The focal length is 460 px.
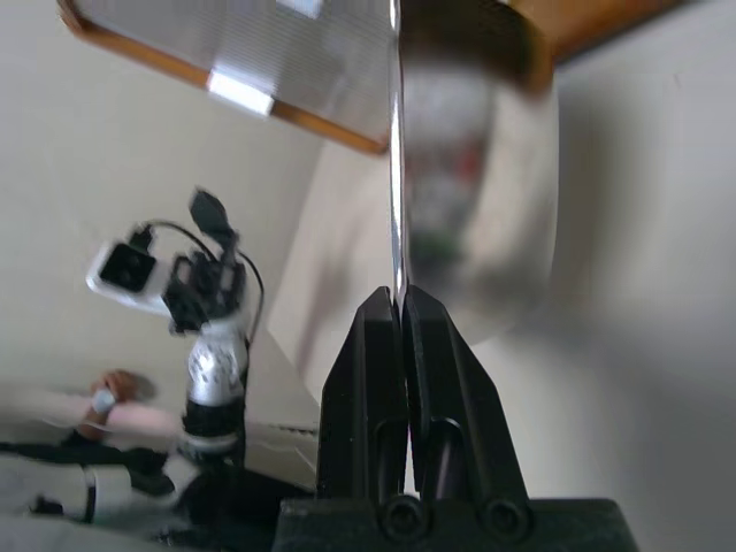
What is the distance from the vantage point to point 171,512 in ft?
1.464

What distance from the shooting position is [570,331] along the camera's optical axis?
20.0 cm

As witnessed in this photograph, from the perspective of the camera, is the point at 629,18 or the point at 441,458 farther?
the point at 629,18

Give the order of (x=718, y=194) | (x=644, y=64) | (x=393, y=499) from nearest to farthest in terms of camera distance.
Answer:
(x=393, y=499), (x=718, y=194), (x=644, y=64)

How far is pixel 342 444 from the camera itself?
0.218 feet

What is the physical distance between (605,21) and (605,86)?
0.038 meters

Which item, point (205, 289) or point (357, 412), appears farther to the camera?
point (205, 289)

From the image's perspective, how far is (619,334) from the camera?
18.2 centimetres

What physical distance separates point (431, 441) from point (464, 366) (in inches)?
0.54

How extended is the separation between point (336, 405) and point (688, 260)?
0.505 feet

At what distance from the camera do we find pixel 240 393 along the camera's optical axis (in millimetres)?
475

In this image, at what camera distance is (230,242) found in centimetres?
40.7

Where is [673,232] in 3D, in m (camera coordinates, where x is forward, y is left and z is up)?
(0.169, -0.116, 0.016)

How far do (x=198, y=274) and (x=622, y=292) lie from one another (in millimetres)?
325

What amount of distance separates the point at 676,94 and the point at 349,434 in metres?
0.194

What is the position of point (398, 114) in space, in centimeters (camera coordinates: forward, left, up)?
(10.6, -0.8, 3.8)

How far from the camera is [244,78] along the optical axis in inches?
16.62

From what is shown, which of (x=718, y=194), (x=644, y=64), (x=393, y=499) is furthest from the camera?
(x=644, y=64)

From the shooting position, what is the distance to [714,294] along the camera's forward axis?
0.153 metres

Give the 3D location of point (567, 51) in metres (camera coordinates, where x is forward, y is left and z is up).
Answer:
(0.243, -0.110, 0.121)

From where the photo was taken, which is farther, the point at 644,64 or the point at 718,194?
the point at 644,64

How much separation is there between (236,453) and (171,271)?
22.0cm

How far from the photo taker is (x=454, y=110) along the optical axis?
11.0cm
